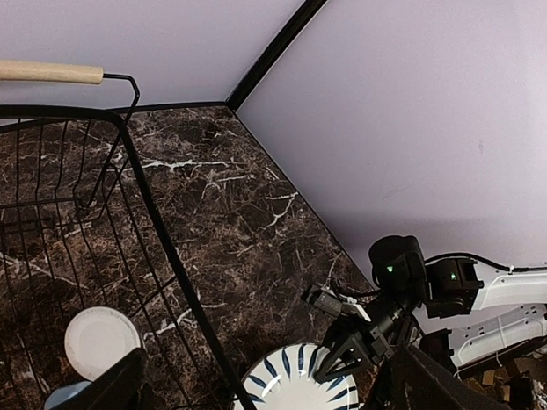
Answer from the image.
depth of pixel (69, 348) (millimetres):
180
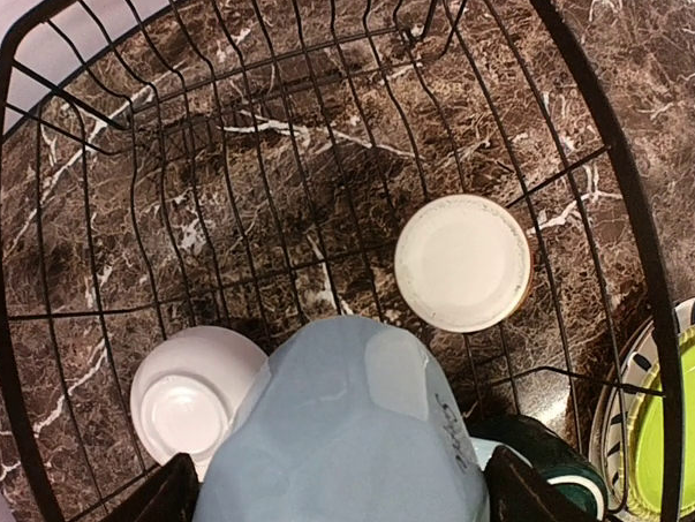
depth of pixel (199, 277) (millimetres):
296
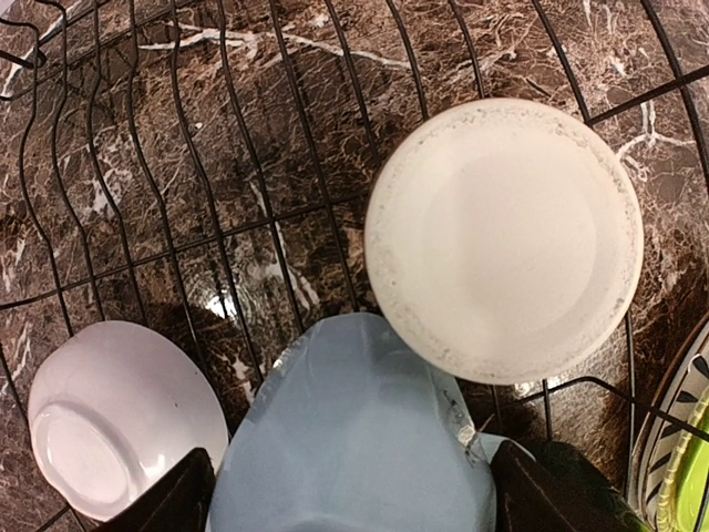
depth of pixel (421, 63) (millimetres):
178
